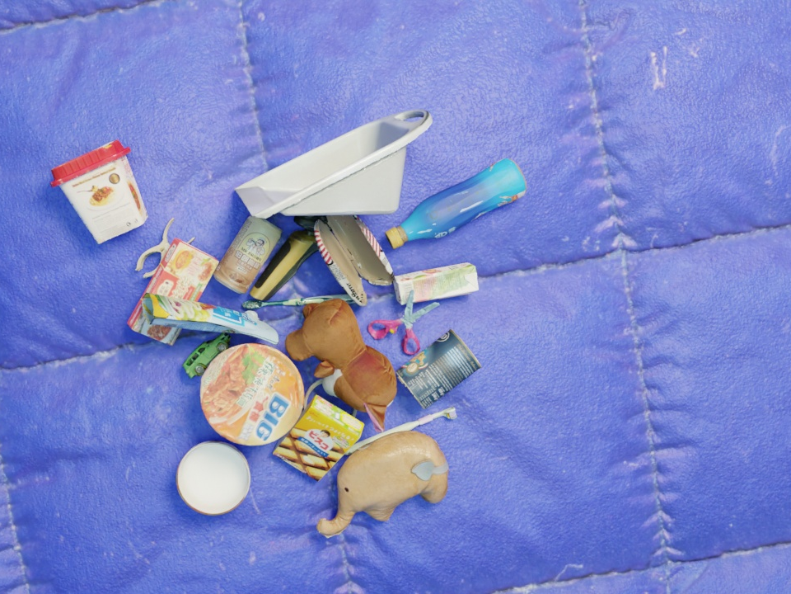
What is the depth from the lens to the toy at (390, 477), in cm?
117.2
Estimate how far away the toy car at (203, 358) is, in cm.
116.8
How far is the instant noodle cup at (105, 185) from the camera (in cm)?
111.6
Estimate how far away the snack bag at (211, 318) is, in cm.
110.7
